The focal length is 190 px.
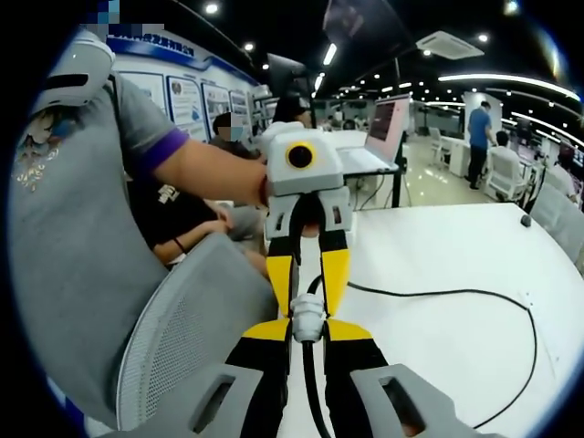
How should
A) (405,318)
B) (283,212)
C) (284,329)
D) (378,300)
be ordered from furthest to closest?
(378,300) → (405,318) → (283,212) → (284,329)

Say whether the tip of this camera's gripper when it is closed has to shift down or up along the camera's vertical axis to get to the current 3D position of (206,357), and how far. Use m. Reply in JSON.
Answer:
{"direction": "down", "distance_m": 0.125}

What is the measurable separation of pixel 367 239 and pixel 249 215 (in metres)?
0.79

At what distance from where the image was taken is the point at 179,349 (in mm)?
181

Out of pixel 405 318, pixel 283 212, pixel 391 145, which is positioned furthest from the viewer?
pixel 391 145

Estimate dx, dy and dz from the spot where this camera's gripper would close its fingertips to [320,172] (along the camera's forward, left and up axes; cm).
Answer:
(6.1, -1.6, 11.7)

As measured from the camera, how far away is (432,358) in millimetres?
200

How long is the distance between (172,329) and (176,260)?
61.7 cm

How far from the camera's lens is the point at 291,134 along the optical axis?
175mm

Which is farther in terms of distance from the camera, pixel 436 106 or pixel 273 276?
pixel 436 106

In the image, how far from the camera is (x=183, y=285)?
22.9cm

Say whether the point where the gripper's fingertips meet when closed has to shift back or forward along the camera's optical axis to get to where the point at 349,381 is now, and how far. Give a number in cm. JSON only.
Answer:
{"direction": "back", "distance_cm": 7.4}

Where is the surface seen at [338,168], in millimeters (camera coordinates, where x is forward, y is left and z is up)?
(185, -38, 60)

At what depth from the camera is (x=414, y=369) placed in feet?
0.64

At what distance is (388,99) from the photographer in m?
0.54

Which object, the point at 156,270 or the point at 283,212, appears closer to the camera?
the point at 283,212

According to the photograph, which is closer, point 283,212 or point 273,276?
point 273,276

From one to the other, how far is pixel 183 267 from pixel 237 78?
339.0 centimetres

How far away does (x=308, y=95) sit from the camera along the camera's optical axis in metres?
1.22

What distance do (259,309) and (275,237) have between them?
22.1 centimetres

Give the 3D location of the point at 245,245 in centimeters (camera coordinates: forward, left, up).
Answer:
(108.6, 32.0, -10.5)

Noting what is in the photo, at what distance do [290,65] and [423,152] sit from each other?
4.30 meters

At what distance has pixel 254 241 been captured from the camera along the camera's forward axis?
3.755 feet

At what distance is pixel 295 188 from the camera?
20.1 centimetres

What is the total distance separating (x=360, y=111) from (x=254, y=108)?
2.70 meters

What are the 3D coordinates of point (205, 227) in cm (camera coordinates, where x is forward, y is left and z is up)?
(81.3, 43.3, 0.1)

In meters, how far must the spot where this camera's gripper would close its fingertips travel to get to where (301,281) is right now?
0.28
